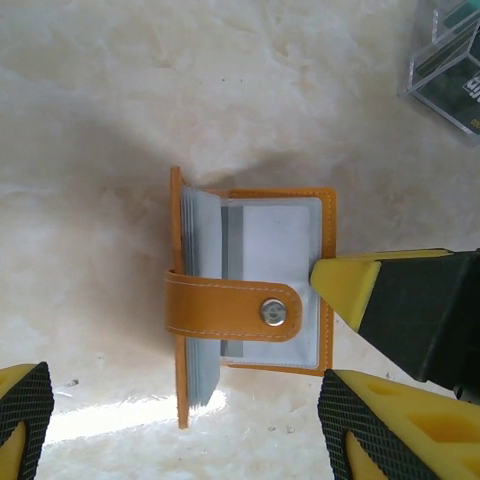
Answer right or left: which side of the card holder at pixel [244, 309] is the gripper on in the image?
Left.
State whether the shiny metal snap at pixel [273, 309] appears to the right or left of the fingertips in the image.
Right.
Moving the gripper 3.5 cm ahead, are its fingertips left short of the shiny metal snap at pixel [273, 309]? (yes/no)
Yes.
